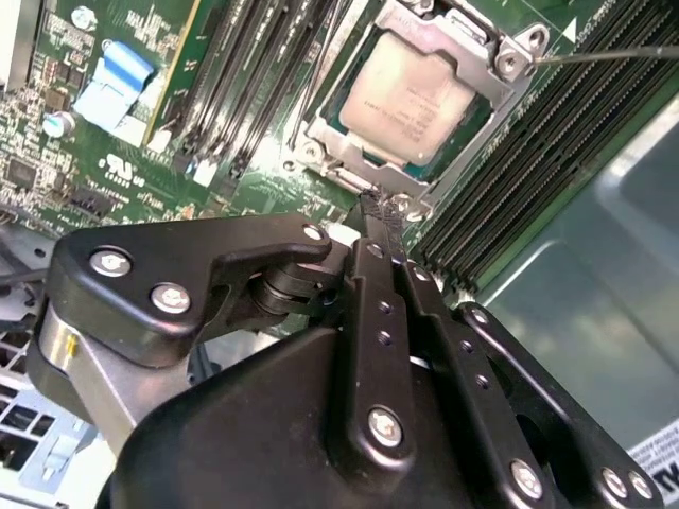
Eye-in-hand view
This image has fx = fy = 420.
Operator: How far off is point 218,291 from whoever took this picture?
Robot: Estimated at 0.097 m.
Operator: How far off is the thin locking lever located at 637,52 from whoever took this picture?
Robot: Estimated at 0.116 m.
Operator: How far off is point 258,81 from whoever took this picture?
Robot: Estimated at 0.164 m.
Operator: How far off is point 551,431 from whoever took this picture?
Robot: Estimated at 0.095 m.
